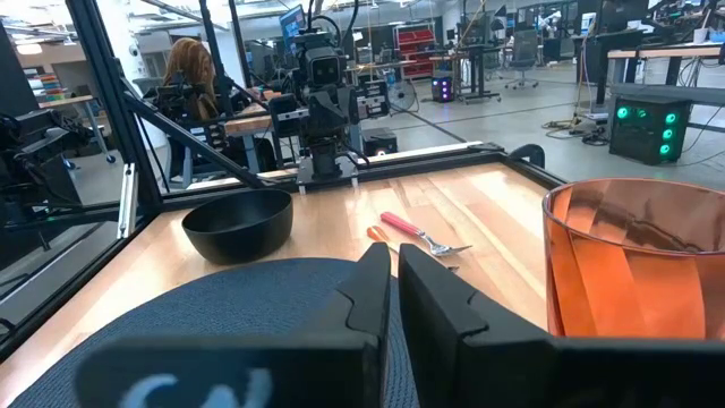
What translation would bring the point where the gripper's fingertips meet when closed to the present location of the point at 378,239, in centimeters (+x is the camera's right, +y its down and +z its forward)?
(1.5, 3.5, 42.9)

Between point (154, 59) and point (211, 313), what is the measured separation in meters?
4.080

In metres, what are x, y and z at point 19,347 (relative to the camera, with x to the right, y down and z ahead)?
(-0.375, 0.159, 0.399)

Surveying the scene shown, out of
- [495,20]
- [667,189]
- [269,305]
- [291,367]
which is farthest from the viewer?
[495,20]

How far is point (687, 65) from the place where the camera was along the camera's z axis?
3.215m

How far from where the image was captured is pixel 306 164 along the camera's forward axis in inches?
32.87

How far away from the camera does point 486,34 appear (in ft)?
15.395

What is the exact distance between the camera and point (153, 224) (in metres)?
0.714

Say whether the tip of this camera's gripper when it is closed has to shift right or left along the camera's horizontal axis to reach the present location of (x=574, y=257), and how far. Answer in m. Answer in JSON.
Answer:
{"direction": "right", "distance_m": 0.094}

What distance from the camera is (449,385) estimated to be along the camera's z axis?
67 mm

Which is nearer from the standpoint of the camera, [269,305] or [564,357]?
[564,357]

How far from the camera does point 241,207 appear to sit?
0.655 m

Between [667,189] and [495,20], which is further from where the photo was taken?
[495,20]

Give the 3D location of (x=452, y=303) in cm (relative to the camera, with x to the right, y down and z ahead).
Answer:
(1.7, 1.9, 6.9)

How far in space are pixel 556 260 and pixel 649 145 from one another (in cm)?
362.0

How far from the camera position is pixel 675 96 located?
279.6 centimetres

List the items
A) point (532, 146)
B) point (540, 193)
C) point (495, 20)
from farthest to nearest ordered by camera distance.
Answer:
point (495, 20), point (532, 146), point (540, 193)

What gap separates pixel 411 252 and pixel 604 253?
0.119 metres

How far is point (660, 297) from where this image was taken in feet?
0.518

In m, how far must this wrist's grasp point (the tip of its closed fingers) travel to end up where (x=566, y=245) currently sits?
0.115

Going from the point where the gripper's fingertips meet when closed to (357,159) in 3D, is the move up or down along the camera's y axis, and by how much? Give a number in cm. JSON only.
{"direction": "up", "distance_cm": 11.8}

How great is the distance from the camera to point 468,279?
16.64 inches

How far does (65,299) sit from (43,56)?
450.3cm

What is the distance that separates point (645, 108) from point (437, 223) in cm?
333.3

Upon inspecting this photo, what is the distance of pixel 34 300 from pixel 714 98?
3.766 meters

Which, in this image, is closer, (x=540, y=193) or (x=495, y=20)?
(x=540, y=193)

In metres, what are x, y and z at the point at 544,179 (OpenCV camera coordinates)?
(0.334, -0.043, 0.667)
